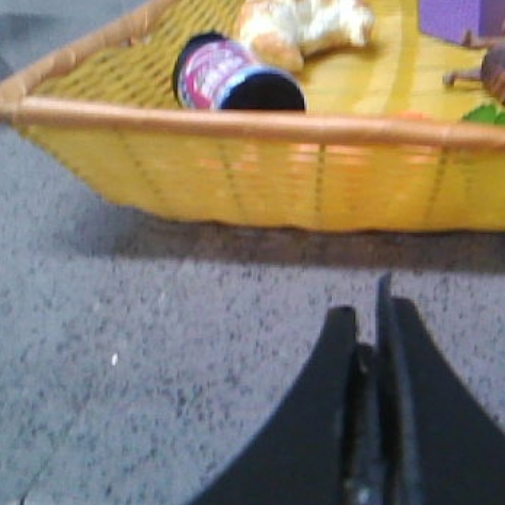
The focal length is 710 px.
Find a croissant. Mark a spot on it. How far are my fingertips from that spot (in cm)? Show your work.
Where the fingertips would meet: pixel (377, 358), depth ≈ 11.7 cm
Croissant: pixel (294, 18), depth ≈ 48.9 cm
Forward = object depth - fingertip depth = 48.9 - 11.7 = 37.2 cm
Right of the fingertips ≈ -4.7 cm
Down from the fingertips ≈ -13.0 cm
Total distance = √(forward² + right² + down²) = √(37.2² + (-4.7)² + (-13.0)²) = 39.7 cm
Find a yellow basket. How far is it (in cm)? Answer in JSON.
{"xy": [352, 163], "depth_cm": 26.5}
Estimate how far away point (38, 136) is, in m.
0.274
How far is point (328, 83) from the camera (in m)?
0.479
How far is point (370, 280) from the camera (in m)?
0.284
